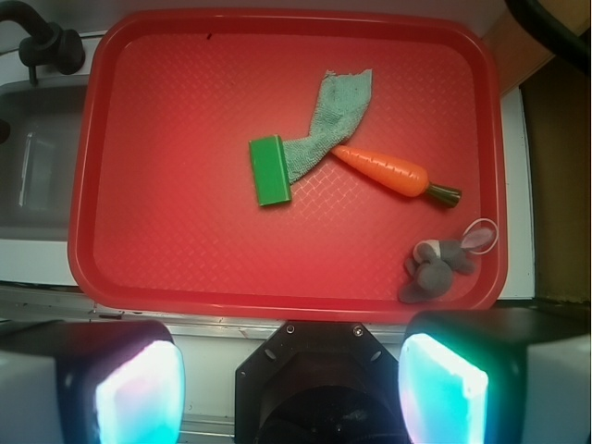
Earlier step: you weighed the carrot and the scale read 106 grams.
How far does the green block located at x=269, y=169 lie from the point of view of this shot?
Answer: The camera is separated from the green block located at x=269, y=169 by 30.2 cm.
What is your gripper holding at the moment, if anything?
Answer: My gripper isn't holding anything.
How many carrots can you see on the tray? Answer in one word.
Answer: One
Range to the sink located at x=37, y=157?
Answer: From where the picture was taken, the sink located at x=37, y=157 is about 33.3 cm away.
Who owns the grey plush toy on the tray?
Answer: Can't tell from the photo.
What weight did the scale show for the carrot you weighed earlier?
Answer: The scale showed 106 grams.
